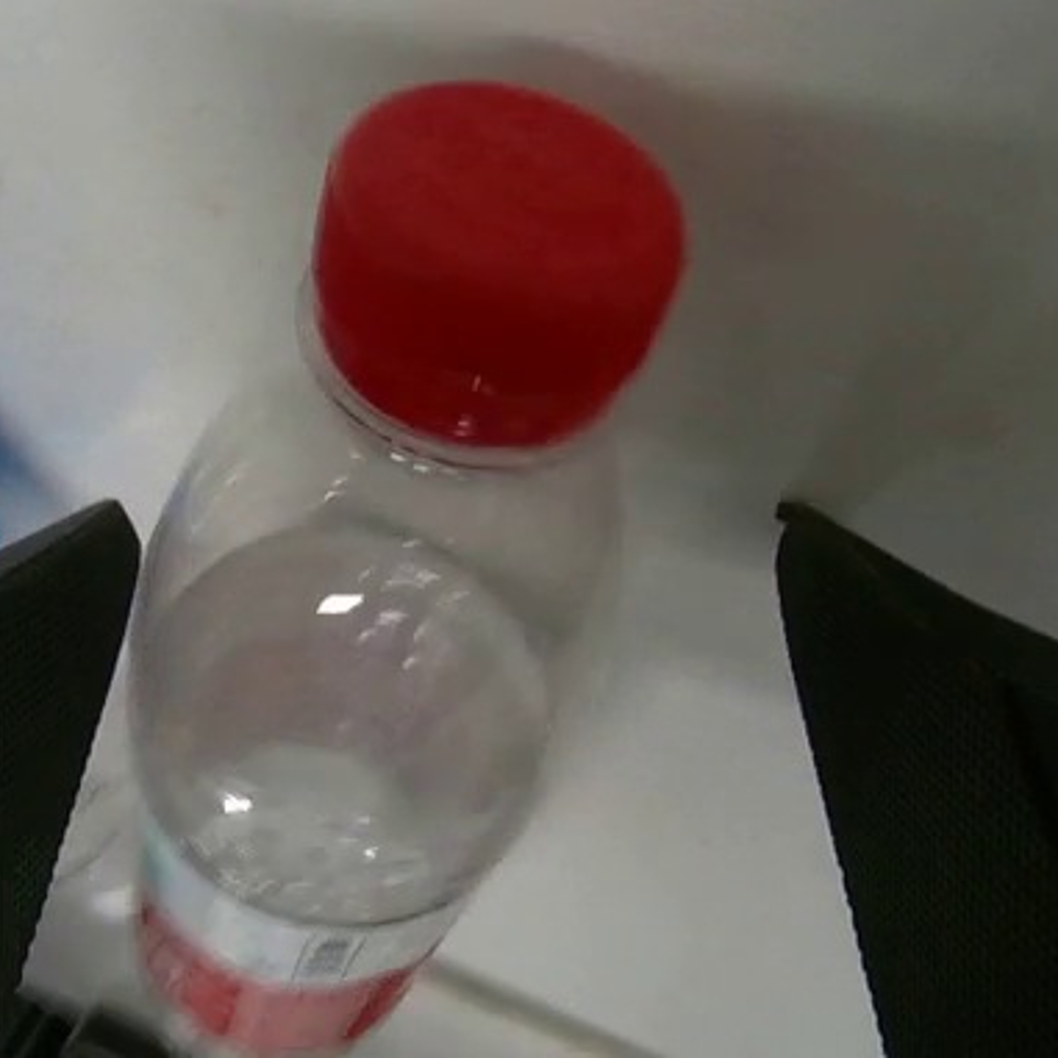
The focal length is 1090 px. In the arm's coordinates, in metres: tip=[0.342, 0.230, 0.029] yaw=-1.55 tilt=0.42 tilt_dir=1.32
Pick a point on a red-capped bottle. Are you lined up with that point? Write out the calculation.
Red-capped bottle: pixel (356, 684)
Where the gripper would land: (457, 529)
Error right in the image ≈ -0.003 m
Error up in the image ≈ -0.006 m
Image right, in the arm's axes = (cos(yaw), sin(yaw)) = (cos(-1.55), sin(-1.55)) = (0.021, -1.000)
Image up, in the arm's axes = (-sin(yaw), cos(yaw)) = (1.000, 0.021)
Move = error right * image right + error up * image up = -0.003 * (0.021, -1.000) + (-0.006) * (1.000, 0.021) = (-0.006, 0.003) m
New position = tip + move = (0.342, 0.230) + (-0.006, 0.003) = (0.336, 0.233) m
Distance to move = sqrt((-0.006)^2 + 0.003^2) = 0.007 m
Lined up (within 0.02 m)? 0.007 < 0.02, so yes
